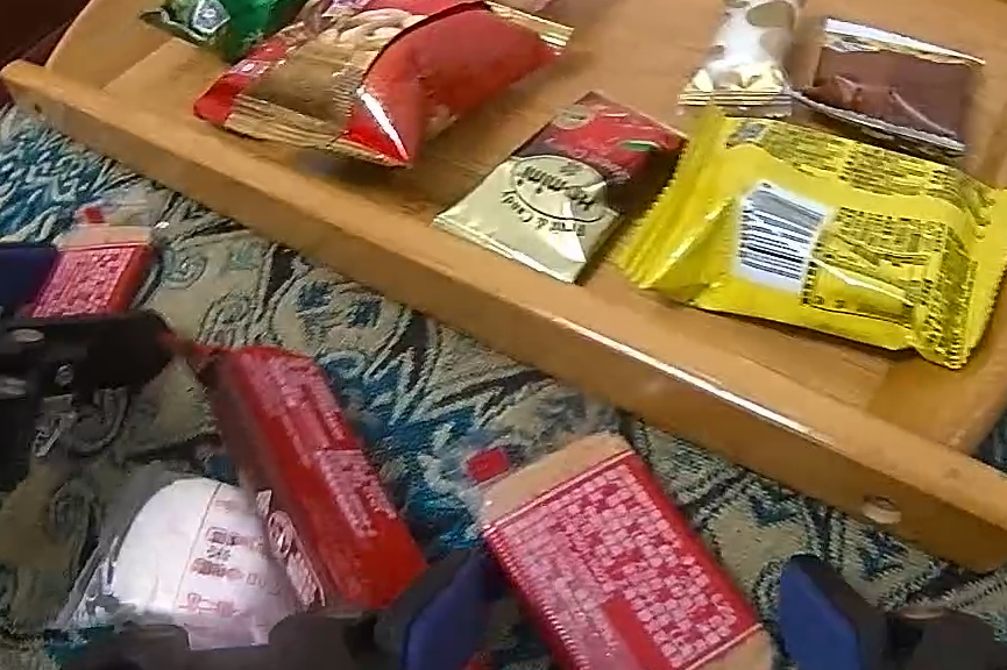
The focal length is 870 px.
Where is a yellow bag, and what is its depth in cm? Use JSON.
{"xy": [805, 226], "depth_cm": 18.6}
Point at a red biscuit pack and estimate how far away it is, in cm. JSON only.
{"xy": [339, 535], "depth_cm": 15.5}
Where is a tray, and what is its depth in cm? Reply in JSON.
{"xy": [870, 430], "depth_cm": 15.9}
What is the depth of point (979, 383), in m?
0.16
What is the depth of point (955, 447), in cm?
15.9
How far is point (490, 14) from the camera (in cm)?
24.1
